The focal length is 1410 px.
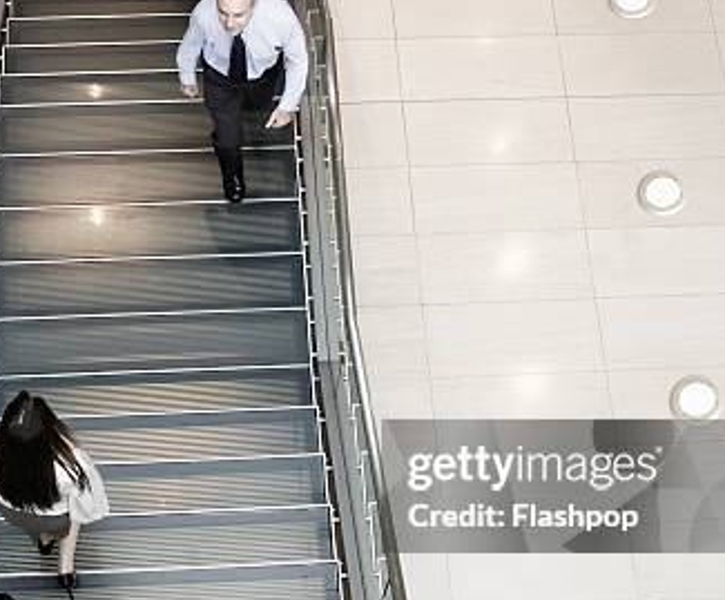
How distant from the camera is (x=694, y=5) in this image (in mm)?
10634

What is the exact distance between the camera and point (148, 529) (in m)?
7.39

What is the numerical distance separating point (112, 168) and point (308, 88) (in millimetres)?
1299

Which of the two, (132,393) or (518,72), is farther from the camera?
(518,72)

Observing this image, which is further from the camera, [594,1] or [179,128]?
[594,1]

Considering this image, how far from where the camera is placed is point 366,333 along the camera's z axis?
30.4ft

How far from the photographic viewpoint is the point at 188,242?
8407 millimetres

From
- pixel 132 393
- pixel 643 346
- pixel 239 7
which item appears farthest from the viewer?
pixel 643 346

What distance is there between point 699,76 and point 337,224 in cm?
382

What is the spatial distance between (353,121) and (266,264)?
6.30 ft

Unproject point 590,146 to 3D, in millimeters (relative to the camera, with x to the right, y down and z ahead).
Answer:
(1582, -1075, 10016)

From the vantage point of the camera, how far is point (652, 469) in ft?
29.6

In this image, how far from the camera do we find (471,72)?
10.2 metres

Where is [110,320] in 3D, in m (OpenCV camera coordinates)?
(-1.46, 0.12, 8.09)

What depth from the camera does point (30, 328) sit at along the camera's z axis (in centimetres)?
805

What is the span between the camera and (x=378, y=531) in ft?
22.7

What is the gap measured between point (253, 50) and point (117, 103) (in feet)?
5.97

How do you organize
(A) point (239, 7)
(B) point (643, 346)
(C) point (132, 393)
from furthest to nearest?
1. (B) point (643, 346)
2. (C) point (132, 393)
3. (A) point (239, 7)

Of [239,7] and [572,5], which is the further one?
[572,5]

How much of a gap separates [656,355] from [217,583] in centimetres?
354

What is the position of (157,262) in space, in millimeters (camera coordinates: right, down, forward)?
(-1216, -225, 8323)

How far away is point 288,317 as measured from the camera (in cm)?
831

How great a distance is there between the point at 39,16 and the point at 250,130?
1778 mm
